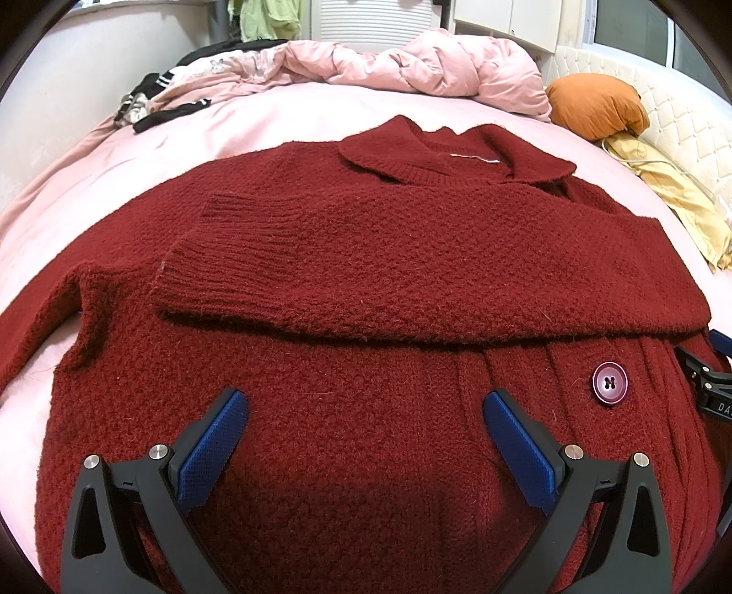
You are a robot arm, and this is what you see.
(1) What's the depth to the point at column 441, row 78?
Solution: 52.3 cm
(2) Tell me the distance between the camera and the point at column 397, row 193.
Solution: 15.8 cm
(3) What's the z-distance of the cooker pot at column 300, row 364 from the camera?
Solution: Not in the image
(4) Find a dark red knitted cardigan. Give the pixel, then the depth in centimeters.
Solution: column 366, row 283, 12.2 cm
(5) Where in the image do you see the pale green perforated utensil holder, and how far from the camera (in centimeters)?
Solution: Not visible
